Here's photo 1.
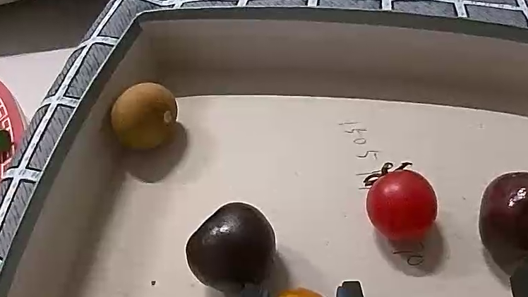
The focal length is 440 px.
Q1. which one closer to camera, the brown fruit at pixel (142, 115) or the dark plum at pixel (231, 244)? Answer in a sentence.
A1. The nearer one is the dark plum.

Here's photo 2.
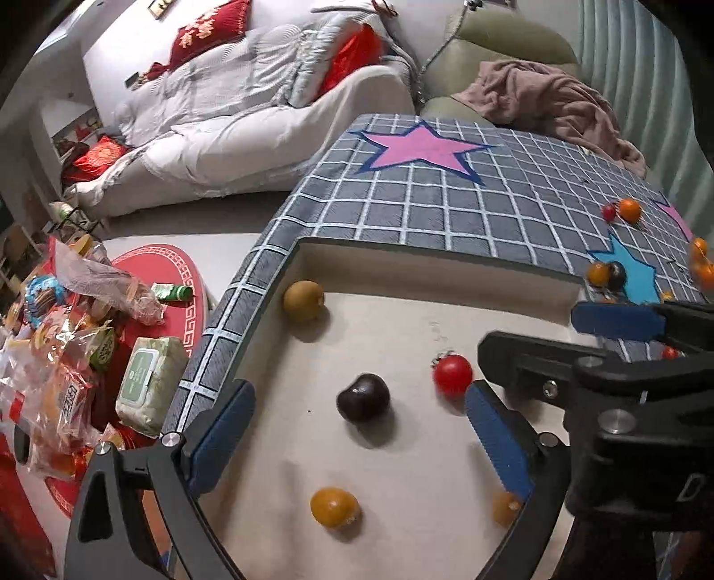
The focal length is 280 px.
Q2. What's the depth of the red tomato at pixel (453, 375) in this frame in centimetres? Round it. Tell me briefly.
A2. Maybe 13 centimeters.

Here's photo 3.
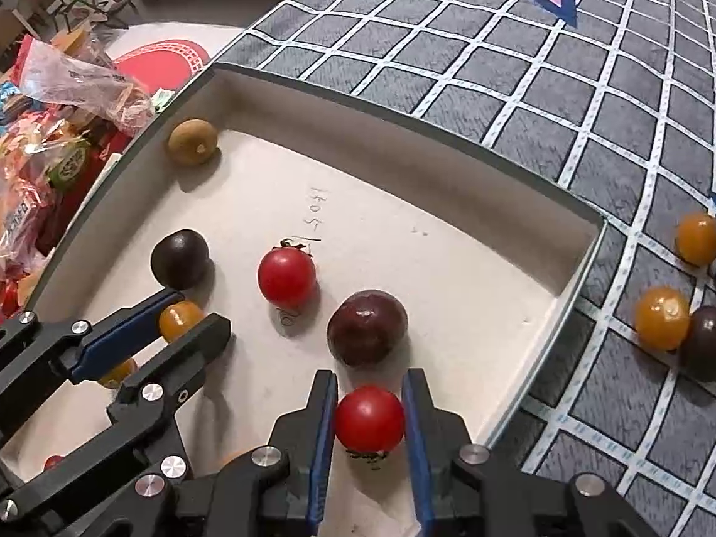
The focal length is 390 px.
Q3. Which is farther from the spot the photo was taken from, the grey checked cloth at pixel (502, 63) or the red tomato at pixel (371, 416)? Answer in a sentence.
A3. The grey checked cloth is more distant.

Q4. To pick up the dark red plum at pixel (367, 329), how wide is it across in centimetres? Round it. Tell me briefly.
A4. About 3 centimeters across.

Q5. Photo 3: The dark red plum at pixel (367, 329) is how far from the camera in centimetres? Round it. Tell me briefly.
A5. Estimated at 12 centimeters.

